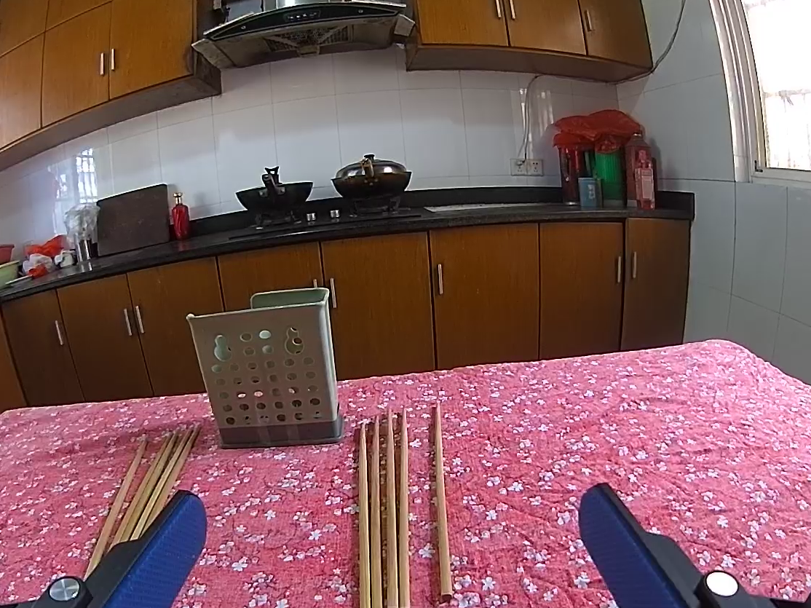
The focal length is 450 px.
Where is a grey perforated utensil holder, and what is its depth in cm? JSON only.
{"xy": [267, 357], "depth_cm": 40.2}
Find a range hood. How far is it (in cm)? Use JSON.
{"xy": [303, 15], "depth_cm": 129.7}
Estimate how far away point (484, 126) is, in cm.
190.9
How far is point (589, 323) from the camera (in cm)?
167.9
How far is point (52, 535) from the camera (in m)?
0.290
